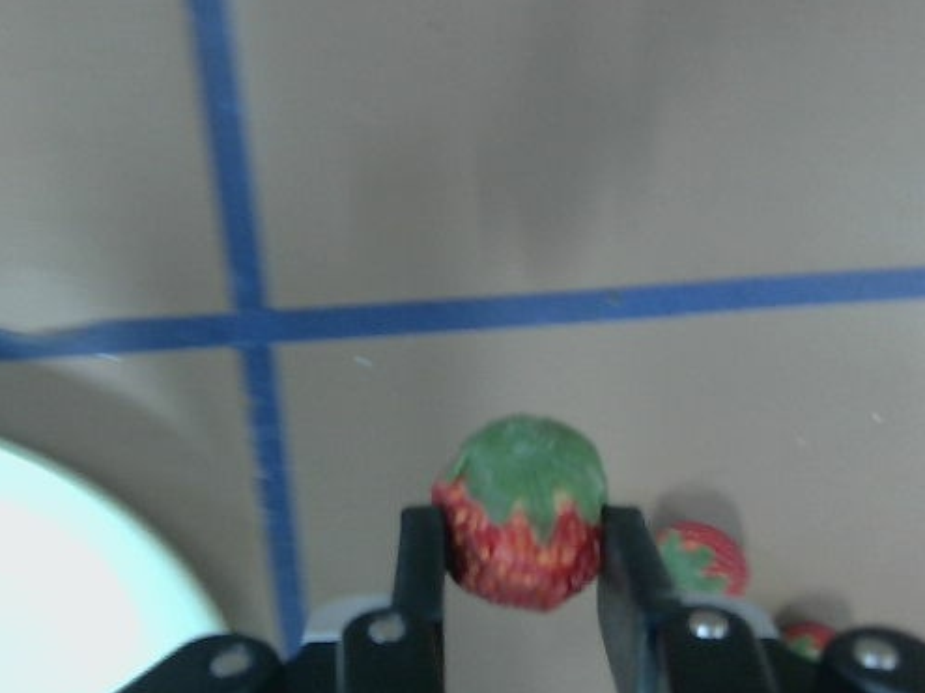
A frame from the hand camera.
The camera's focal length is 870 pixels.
The depth of the strawberry at <524, 492> is 145 mm.
The strawberry at <524, 492> is roughly 30 mm across.
